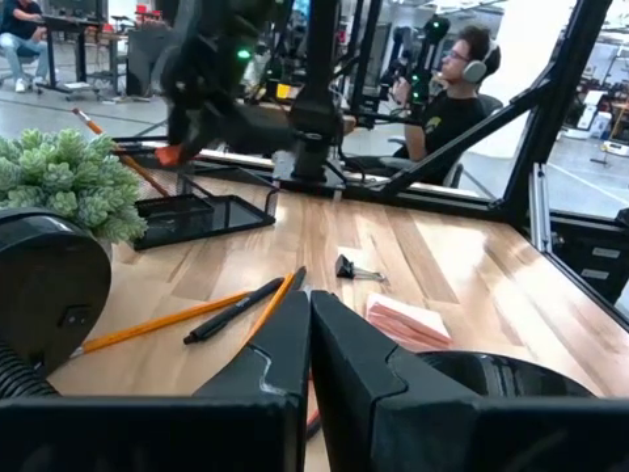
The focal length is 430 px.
The range from the camera to the spot at (x=463, y=206) is 76 cm.
How much farther the spot at (x=36, y=67) is than the spot at (x=478, y=298) from the camera: 382 cm.
Of the spot at (x=533, y=253) and the spot at (x=96, y=28), the one in front from the camera's view is the spot at (x=533, y=253).
Behind the spot at (x=539, y=349), at a greater camera distance, sits the spot at (x=275, y=235), by 13 cm.
The spot at (x=478, y=298) and the spot at (x=533, y=253) are 22 cm apart.
